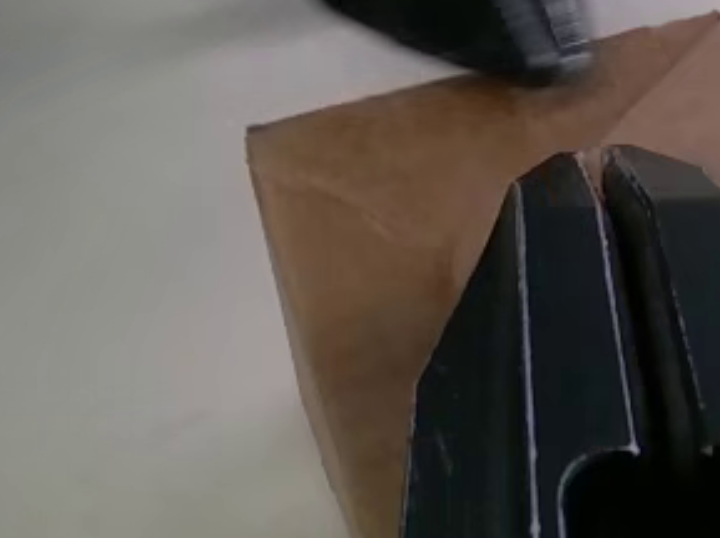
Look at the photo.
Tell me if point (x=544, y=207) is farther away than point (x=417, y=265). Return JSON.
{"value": false}
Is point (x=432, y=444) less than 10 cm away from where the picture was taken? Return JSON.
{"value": true}
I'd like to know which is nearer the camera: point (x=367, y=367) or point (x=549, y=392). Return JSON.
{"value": "point (x=549, y=392)"}
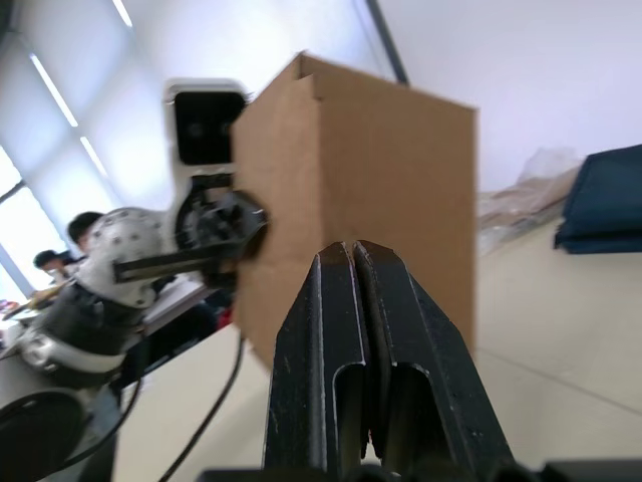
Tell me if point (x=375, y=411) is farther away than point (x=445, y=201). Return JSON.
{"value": false}
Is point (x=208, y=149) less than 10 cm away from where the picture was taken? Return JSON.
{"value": false}
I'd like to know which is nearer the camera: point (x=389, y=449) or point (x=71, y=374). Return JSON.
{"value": "point (x=389, y=449)"}
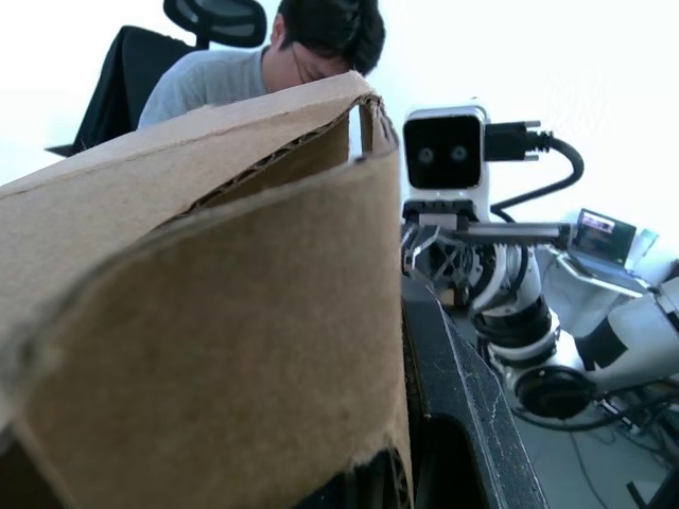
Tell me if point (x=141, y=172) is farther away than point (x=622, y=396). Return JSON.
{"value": false}
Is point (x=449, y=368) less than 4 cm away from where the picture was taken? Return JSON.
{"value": false}
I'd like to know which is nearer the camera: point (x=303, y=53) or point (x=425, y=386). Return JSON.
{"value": "point (x=425, y=386)"}
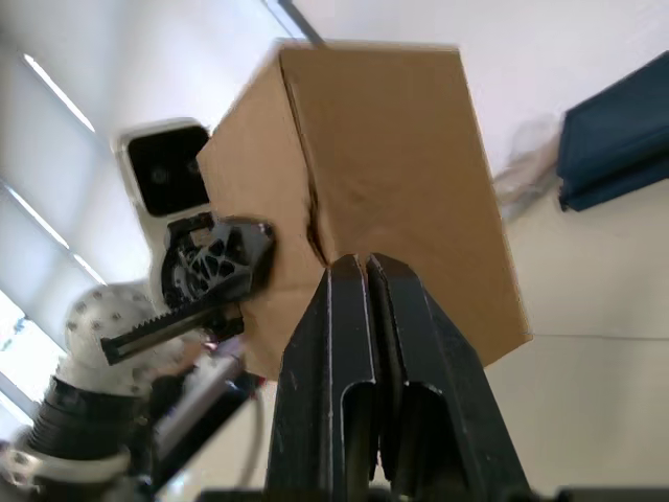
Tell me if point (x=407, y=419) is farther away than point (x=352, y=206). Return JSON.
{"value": false}
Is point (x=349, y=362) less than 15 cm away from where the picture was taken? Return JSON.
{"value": true}
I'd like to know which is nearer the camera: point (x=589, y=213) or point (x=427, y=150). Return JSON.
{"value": "point (x=427, y=150)"}
